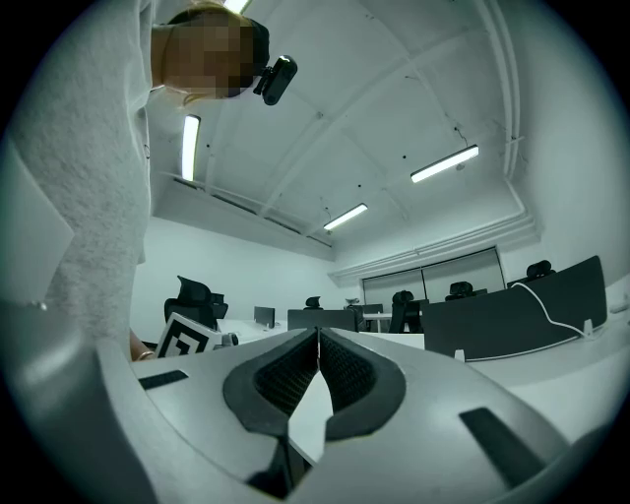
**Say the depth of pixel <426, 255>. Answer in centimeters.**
289.8 cm

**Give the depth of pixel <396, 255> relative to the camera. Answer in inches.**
117.8 in

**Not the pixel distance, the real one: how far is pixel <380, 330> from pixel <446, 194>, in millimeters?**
3439 mm

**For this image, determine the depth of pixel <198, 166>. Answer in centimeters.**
242.9 cm

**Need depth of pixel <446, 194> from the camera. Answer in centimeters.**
260.4 cm

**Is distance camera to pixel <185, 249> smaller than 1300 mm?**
Nope

